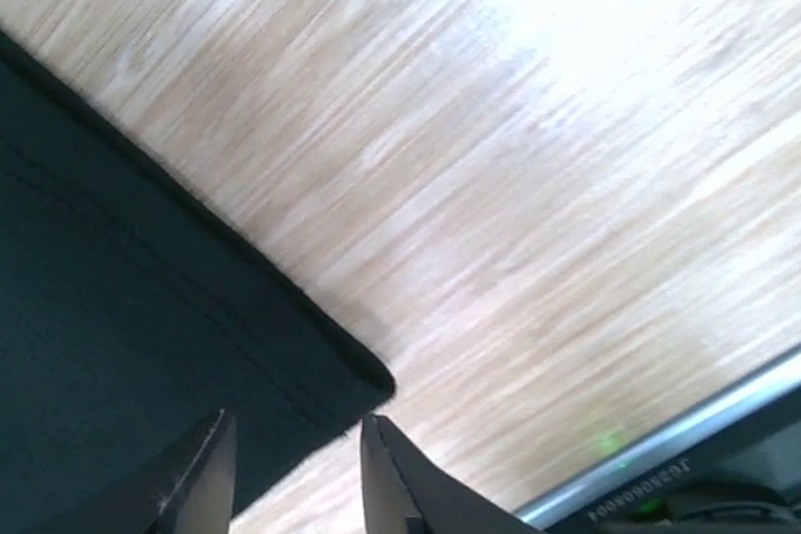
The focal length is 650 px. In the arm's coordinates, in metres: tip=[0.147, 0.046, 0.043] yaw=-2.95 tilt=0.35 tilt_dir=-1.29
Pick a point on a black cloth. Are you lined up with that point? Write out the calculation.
Black cloth: pixel (10, 310)
Spot straight below the gripper: (301, 352)
Gap right in the picture ≈ -0.078 m
Gap up in the picture ≈ 0.012 m
Picture right, in the arm's axes = (cos(yaw), sin(yaw)) = (cos(-2.95), sin(-2.95)) = (-0.982, -0.190)
Picture up, in the arm's axes = (-sin(yaw), cos(yaw)) = (0.190, -0.982)
Move = gap right × picture right + gap up × picture up = -0.078 × (-0.982, -0.190) + 0.012 × (0.190, -0.982) = (0.079, 0.003) m
Goal = tip + move = (0.147, 0.046) + (0.079, 0.003) = (0.226, 0.049) m
Length of the move = √(0.079² + 0.003²) = 0.079 m
Lined up (within 0.02 m)? 0.079 ≥ 0.02, so no
